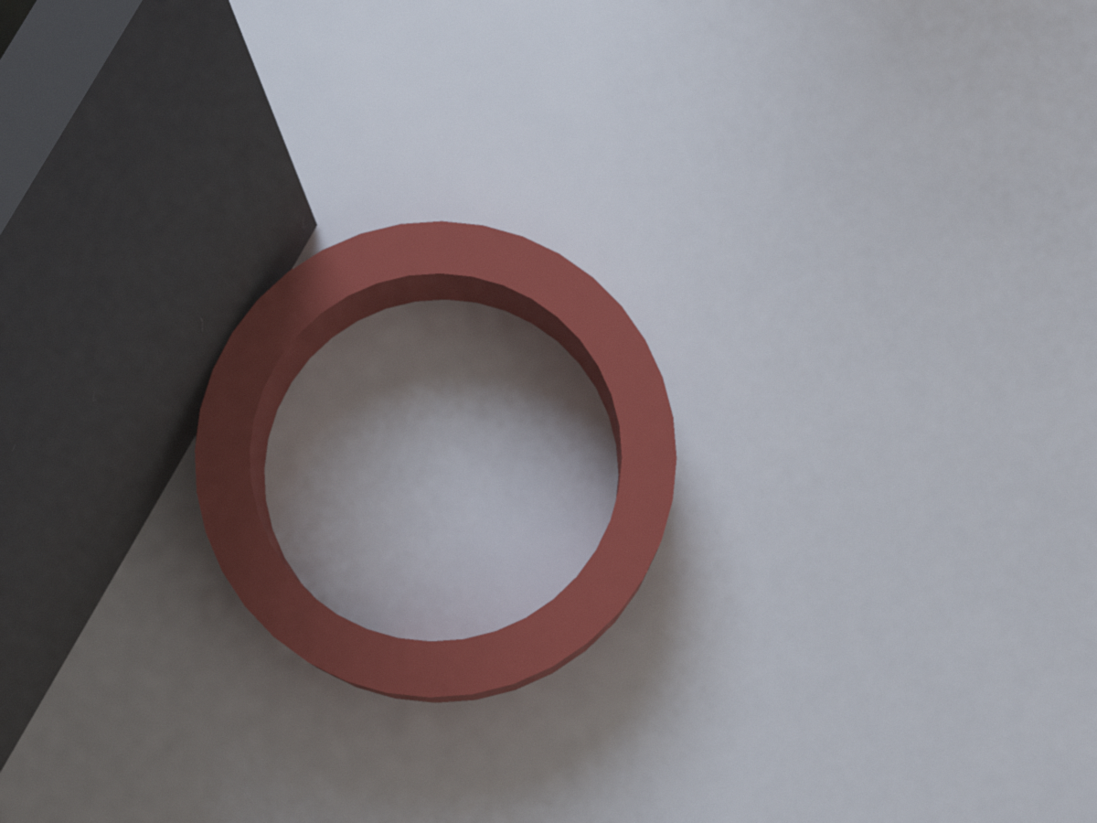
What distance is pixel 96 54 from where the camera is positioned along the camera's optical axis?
30.9 cm

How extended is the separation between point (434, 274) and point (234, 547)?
0.070 metres

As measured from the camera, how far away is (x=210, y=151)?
378 mm

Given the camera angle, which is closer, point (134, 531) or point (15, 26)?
point (15, 26)

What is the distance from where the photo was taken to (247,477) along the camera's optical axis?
1.463 feet

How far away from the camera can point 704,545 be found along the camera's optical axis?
0.468m

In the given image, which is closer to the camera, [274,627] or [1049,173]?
[274,627]

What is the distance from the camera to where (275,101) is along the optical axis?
48.5 cm

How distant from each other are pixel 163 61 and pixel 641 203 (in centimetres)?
16.9

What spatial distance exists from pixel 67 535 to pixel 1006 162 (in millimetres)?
218

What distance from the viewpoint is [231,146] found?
38.8cm

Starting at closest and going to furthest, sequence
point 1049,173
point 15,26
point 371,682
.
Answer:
point 15,26 → point 371,682 → point 1049,173

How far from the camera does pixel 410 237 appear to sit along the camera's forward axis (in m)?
0.455

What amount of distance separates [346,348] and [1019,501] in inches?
5.86

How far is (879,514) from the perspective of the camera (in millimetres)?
469

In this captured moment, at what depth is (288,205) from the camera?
44.7cm

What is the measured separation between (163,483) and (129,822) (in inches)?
2.81

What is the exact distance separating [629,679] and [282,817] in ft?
0.257

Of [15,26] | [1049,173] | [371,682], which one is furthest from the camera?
[1049,173]

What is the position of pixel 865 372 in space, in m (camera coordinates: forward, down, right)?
(0.474, -0.008, 0.069)

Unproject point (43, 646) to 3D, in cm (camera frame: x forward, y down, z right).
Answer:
(44.0, 4.7, -10.2)

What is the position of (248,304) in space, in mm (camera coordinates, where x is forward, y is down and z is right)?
(457, -22, -63)

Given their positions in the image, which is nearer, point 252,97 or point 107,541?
point 252,97
